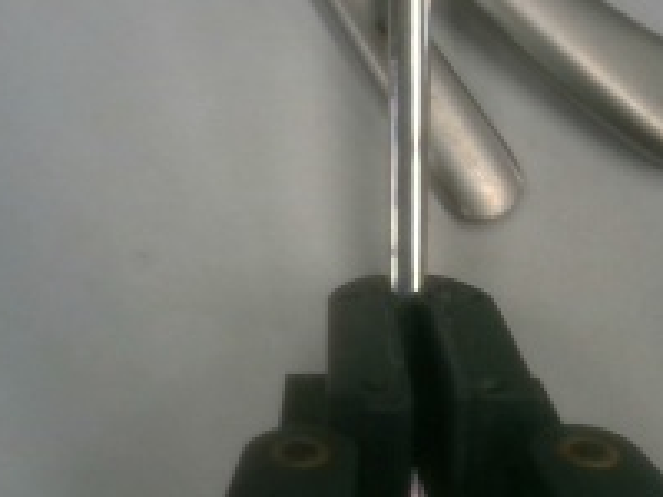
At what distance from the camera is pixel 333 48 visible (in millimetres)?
125

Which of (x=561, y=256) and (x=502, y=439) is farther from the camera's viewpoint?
(x=561, y=256)

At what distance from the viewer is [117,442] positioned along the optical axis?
11.5 cm

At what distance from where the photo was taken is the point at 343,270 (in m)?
0.12

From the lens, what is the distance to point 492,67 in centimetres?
12.3

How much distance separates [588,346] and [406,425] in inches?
2.24

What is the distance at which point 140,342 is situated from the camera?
118mm

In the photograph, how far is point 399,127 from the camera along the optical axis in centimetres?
11.8

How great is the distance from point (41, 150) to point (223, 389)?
0.168ft

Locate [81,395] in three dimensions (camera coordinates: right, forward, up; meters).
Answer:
(-0.041, 0.117, -0.024)

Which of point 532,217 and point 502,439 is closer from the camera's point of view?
point 502,439

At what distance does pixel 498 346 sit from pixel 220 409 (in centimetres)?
5.4

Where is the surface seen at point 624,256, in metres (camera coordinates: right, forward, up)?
(0.048, 0.118, -0.001)

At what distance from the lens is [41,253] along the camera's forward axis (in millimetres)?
121

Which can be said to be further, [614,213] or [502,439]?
[614,213]

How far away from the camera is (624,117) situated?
4.63 inches

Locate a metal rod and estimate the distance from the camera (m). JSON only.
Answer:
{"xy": [406, 87], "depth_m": 0.117}

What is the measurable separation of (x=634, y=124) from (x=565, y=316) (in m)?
0.03
